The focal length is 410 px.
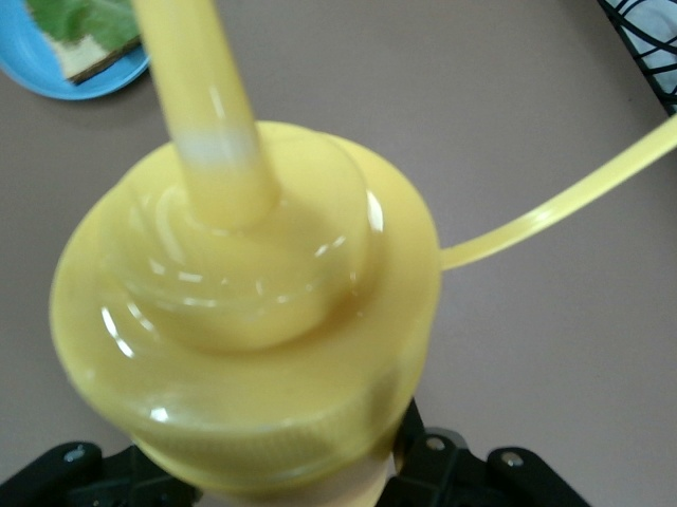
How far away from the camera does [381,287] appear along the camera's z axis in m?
0.095

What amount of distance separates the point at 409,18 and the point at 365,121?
0.116 meters

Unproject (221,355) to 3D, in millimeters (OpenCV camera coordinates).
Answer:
(-25, 21, 84)

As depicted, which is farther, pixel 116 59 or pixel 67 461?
pixel 116 59

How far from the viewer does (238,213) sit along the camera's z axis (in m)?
0.090

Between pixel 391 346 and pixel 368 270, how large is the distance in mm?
18

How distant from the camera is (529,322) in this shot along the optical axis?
1.348 feet

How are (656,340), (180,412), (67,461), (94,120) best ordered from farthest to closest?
(94,120) > (656,340) > (67,461) > (180,412)

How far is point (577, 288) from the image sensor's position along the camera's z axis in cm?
40.8

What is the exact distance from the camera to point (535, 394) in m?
0.411

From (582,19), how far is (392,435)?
0.469 m

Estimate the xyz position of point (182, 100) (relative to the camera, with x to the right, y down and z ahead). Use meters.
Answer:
(-0.033, -0.032, 0.085)

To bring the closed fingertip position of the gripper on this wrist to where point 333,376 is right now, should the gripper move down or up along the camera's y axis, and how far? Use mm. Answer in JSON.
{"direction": "up", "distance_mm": 35}

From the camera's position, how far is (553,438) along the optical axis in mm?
410

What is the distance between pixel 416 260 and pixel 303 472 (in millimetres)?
54

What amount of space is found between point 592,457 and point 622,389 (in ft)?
0.247

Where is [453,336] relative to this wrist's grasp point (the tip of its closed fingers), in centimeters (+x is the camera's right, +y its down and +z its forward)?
(12.5, 2.3, 25.1)

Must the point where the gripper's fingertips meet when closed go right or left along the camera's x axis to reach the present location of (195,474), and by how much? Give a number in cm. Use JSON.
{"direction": "left", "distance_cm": 2.0}

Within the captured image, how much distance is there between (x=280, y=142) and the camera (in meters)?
0.106

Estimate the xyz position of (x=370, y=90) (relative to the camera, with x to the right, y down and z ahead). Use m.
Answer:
(0.030, -0.170, 0.419)

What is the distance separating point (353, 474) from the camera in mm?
106

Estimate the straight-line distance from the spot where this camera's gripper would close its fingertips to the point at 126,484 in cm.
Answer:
7.5

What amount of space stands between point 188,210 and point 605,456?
485 mm

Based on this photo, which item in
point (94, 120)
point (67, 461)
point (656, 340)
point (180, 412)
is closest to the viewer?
point (180, 412)

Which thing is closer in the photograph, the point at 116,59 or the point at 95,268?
the point at 95,268

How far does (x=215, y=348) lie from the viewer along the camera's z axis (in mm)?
84

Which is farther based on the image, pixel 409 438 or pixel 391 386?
pixel 409 438
